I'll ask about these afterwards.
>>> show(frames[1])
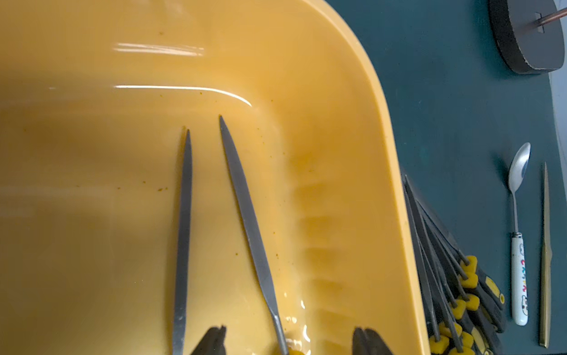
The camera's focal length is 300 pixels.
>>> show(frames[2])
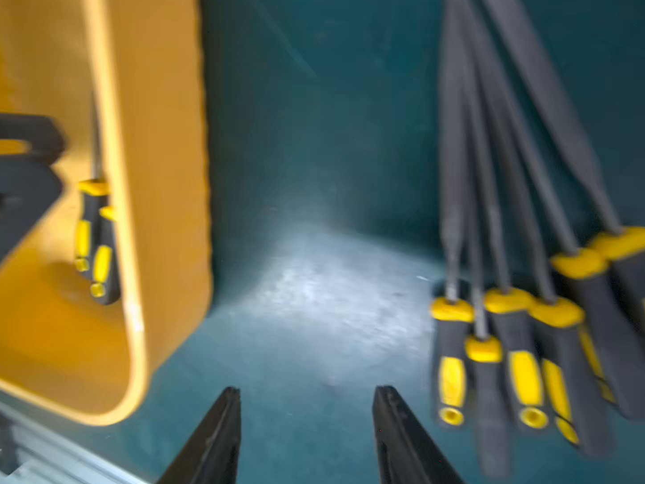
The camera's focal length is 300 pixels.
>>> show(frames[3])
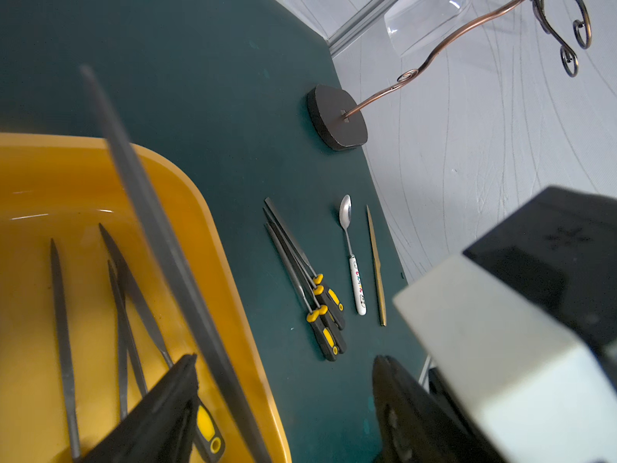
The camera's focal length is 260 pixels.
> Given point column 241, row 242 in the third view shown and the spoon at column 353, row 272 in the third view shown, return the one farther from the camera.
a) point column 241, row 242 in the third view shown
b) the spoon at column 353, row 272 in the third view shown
b
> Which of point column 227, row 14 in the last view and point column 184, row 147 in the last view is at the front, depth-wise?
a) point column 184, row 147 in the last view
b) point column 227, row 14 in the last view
a
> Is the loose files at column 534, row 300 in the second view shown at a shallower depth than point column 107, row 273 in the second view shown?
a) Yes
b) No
a
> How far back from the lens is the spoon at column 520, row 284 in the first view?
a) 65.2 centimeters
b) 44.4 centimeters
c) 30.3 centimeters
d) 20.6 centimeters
c
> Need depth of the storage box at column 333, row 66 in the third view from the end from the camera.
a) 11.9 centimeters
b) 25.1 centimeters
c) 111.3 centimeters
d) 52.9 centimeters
a
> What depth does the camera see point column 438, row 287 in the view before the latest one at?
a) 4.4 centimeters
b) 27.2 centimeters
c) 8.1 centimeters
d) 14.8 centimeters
d
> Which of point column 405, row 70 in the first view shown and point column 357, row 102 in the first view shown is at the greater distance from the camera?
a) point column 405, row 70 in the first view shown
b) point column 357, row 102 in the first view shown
a
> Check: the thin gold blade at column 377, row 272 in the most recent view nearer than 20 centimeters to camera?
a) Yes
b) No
b
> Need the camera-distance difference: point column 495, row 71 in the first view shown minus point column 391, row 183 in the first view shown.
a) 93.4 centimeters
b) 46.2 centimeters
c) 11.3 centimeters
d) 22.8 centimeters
d
